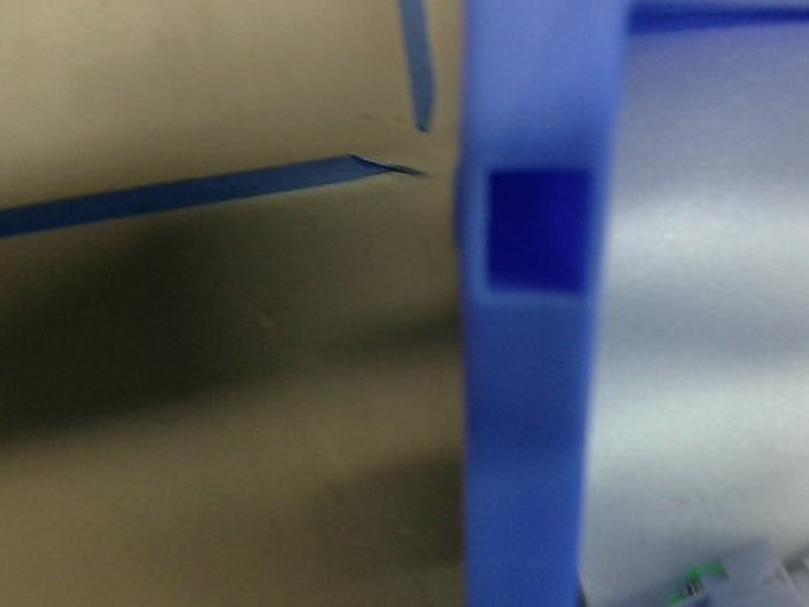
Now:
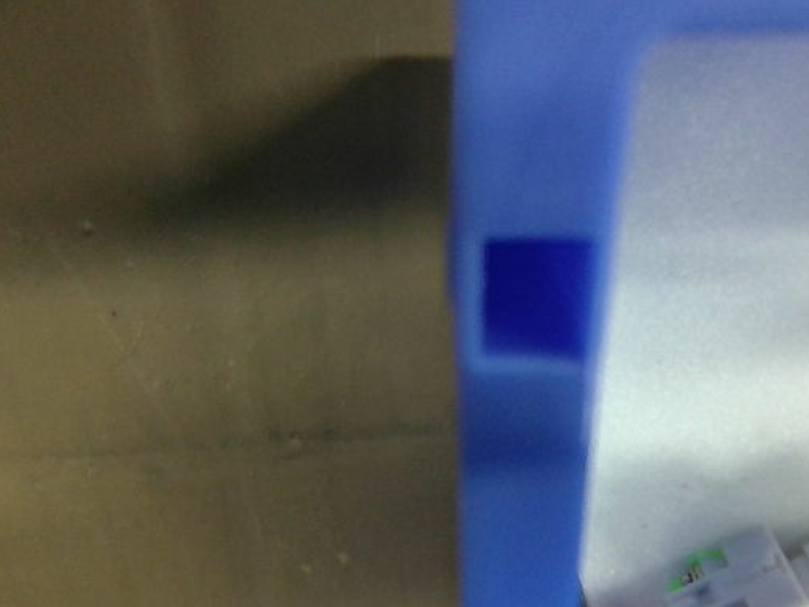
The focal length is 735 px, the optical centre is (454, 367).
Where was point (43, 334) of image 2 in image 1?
[375, 603]
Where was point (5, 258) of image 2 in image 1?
[355, 560]
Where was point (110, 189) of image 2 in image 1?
[423, 509]
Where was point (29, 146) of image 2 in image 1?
[376, 492]
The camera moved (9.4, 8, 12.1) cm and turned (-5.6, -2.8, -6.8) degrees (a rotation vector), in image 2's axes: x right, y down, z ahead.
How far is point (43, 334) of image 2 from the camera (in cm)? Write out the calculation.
Match in image 1: (375, 603)
Lens distortion: small
Without the rotation = (375, 603) rotated by (5.6, 2.8, 6.8) degrees = (390, 517)
Disparity in x = 390 − 43 = 347 px
Pixels from centre = 390 − 454 = -64 px
Depth = (focal length × move right − pixels from centre × move ahead) / disparity = (735 × 9.4 − (-64) × 12.1) / 347 = (6909 − (-774.4)) / 347 = 7683.4 / 347 = 22.1 cm
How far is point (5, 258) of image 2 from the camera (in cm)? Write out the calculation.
Match in image 1: (355, 560)
Lens distortion: small
Without the rotation = (355, 560) rotated by (5.6, 2.8, 6.8) degrees = (376, 474)
Disparity in x = 376 − 5 = 371 px
Pixels from centre = 376 − 454 = -78 px
Depth = (focal length × move right − pixels from centre × move ahead) / disparity = (735 × 9.4 − (-78) × 12.1) / 371 = (6909 − (-943.8)) / 371 = 7852.8 / 371 = 21.2 cm
